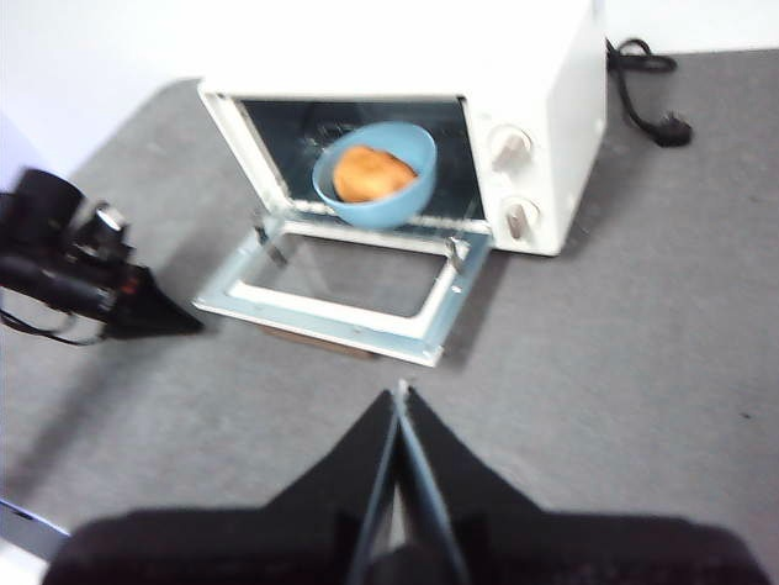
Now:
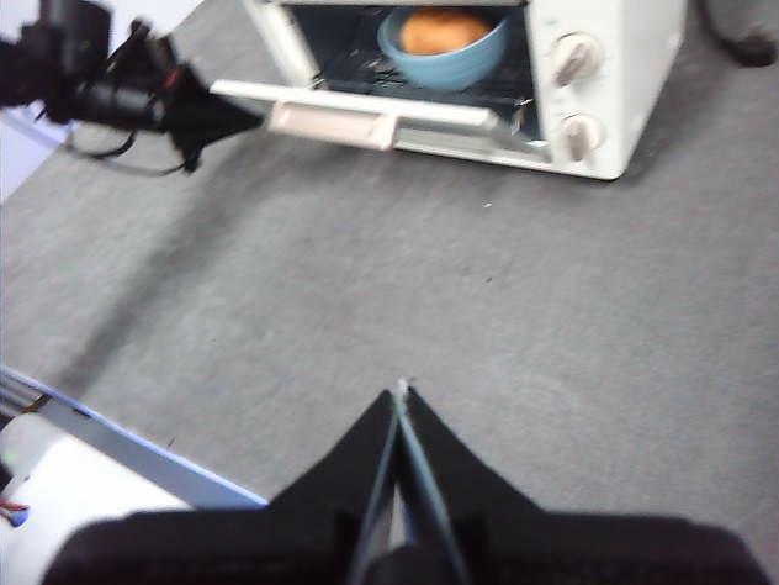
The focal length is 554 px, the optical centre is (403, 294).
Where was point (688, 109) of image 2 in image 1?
[616, 187]
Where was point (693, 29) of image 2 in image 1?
[616, 115]
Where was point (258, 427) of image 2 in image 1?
hidden
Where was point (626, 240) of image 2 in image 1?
[569, 311]
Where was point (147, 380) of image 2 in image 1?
[97, 478]
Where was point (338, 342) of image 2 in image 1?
[296, 426]
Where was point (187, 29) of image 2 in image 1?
[142, 120]
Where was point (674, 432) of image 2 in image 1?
[629, 500]
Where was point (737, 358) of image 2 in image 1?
[681, 422]
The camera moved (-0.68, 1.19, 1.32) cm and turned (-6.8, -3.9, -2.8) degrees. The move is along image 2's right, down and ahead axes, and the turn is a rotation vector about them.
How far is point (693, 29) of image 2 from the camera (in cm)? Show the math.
Match in image 1: (616, 115)
Lens distortion: small
With the camera's turn undone = (616, 115) rotated by (6.8, 3.9, 2.8) degrees = (683, 45)
Disparity in y = 45 - 29 = 16 px
Pixels from centre = 45 - 294 = -249 px
Depth = (focal length · move down - pixels from centre · move ahead) / disparity = (554 · 1.19 - (-249) · 1.32) / 16 = (659.26 - (-328.68)) / 16 = 987.94 / 16 = 61.7 cm
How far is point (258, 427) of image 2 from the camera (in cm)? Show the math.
Match in image 1: hidden, so can't triangulate
Depth ≈ 49.6 cm
